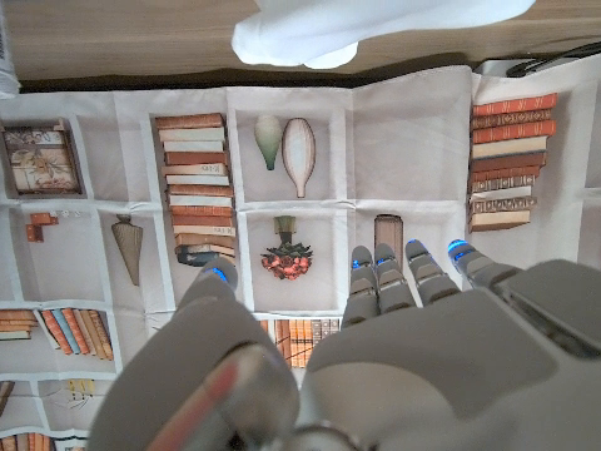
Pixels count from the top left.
Point to the napkin, then give the depth in meters. It may not be in the frame, in which case answer "missing".
column 338, row 25, 0.16m

Checking: how far is the spot at pixel column 272, row 286 from my camera right now? Report lengths in meters. Round it. Number only.
0.55

Guess how far the spot at pixel column 124, row 183 is from the lens. Report lengths in meters. Round it. Number only.
0.56

